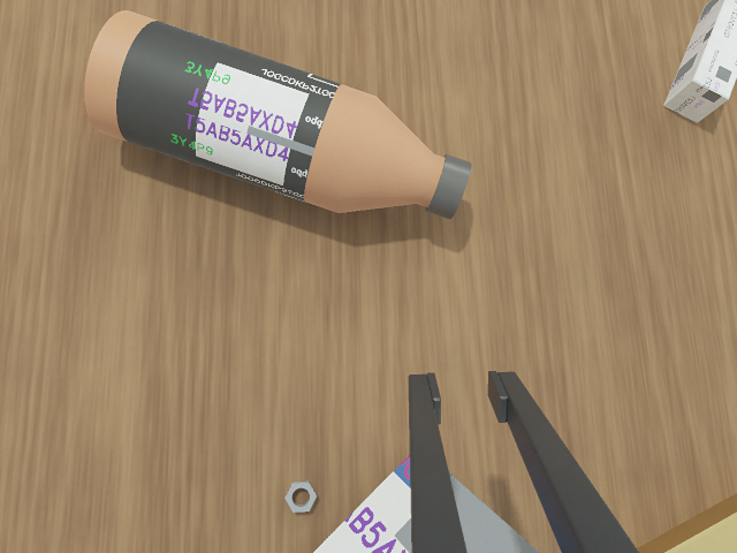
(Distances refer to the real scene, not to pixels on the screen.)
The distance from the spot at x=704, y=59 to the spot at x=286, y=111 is 0.242 metres.
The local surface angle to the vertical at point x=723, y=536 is 90 deg.
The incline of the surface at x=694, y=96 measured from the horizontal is 90 deg.
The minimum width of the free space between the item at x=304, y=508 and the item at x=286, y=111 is 0.130 metres.
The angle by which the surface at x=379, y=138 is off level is 26 deg.
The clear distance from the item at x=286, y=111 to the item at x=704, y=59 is 0.144 metres.
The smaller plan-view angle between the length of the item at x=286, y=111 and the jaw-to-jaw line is 19 deg.
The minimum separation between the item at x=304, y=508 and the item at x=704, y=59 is 0.297 metres.
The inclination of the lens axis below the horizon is 75 deg.
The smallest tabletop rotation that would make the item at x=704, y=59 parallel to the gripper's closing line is 62 deg.
